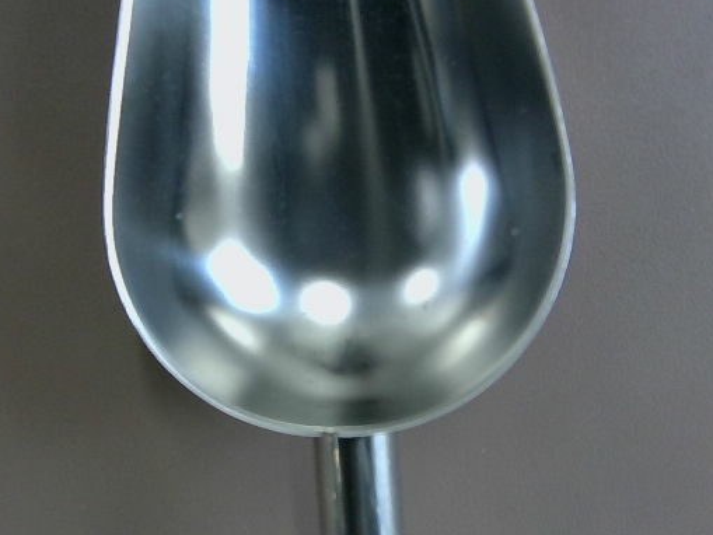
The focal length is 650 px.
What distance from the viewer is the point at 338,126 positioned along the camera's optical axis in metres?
0.132

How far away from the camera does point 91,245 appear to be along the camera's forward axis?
17.4 cm

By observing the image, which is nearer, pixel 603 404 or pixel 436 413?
pixel 436 413

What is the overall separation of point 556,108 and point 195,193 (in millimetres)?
75

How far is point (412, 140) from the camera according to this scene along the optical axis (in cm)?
13.2

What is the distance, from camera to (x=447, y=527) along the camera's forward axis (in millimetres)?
187

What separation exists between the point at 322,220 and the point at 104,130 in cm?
7.6

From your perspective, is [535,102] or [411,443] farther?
[411,443]

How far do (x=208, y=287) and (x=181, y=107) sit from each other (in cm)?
3.5

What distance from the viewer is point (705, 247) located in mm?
178

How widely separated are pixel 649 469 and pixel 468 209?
0.351 ft

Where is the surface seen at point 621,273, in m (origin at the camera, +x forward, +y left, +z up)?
(0.178, -0.071, -0.002)

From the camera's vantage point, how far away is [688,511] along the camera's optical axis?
0.188m

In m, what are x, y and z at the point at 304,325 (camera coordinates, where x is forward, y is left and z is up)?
(0.129, 0.010, -0.012)

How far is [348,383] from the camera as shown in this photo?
12.5 centimetres

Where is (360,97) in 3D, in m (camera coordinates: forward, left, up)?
(0.132, -0.001, 0.034)

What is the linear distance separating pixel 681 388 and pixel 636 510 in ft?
0.124

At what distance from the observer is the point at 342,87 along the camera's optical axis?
13.2 cm

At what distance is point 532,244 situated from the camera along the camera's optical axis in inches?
5.17

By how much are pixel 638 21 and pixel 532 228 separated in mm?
75

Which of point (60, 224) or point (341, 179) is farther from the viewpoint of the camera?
point (60, 224)
